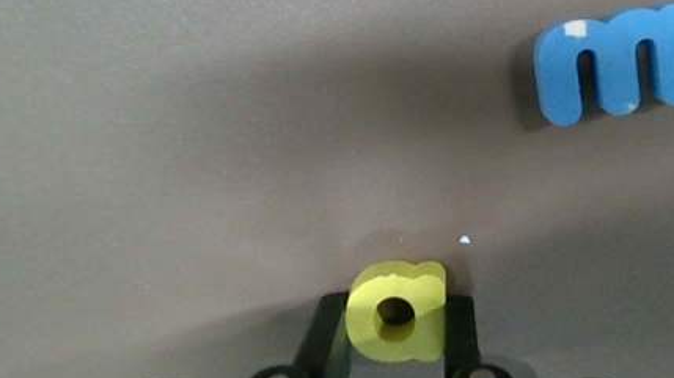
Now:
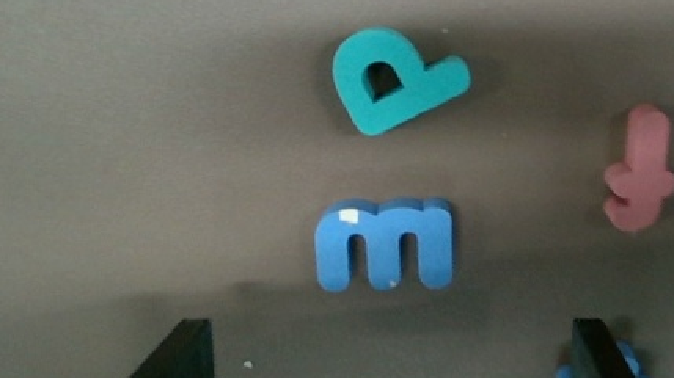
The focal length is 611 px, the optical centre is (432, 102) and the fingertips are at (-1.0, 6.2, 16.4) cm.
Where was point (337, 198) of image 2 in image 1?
[553, 19]
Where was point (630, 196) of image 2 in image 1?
out of view
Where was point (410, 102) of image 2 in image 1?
out of view
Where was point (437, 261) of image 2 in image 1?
out of view
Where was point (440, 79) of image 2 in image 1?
out of view
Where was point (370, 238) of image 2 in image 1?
[601, 53]
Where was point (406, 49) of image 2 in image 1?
out of view
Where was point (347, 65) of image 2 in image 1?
out of view
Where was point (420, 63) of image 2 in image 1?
out of view
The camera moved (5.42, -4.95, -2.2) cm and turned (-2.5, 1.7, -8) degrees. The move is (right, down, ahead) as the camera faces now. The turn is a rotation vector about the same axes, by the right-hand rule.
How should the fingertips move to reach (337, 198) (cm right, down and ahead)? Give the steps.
Match in image 1: (553, 19)
Lens distortion: small
Corrected for the turn = (553, 19) rotated by (2.5, -1.7, 8) degrees = (547, 9)
Shift in x = 547 − 337 = 210 px
Pixels from centre = 547 − 432 = 115 px
Depth = (focal length × move right − pixels from centre × move ahead) / shift = (611 × 5.42 − 115 × (-2.2)) / 210 = (3311.62 − (-253)) / 210 = 3564.62 / 210 = 17.0 cm
Right of the camera = (x − centre x) × depth / focal length = (337 − 432) × 17.0 / 611 = -2.6 cm
Down from the camera = (y − centre y) × depth / focal length = (198 − 102) × 17.0 / 611 = 2.7 cm
From the fingertips = (right, down, depth) − fingertips = (-2.6, 2.7, 17.0) − (-1.0, 6.2, 16.4) = (-1.6, -3.5, 0.6) cm
Between the fingers? no
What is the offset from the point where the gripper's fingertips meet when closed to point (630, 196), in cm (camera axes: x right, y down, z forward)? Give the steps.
Match in image 1: out of view, so can't triangulate
Estimated depth ≈ 16.3 cm
Right of the camera = (x − centre x) × depth / focal length = (630 − 432) × 16.3 / 611 = 5.3 cm
Down from the camera = (y − centre y) × depth / focal length = (196 − 102) × 16.3 / 611 = 2.5 cm
From the fingertips = (right, down, depth) − fingertips = (5.3, 2.5, 16.3) − (-1.0, 6.2, 16.4) = (6.3, -3.7, -0.1) cm
Between the fingers? no
